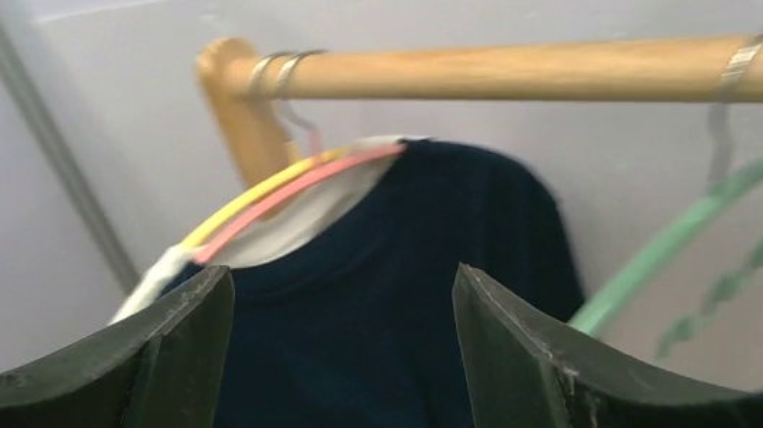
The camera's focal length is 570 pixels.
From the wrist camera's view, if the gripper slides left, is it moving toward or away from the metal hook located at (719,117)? away from
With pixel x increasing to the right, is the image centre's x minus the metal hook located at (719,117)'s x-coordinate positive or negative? negative
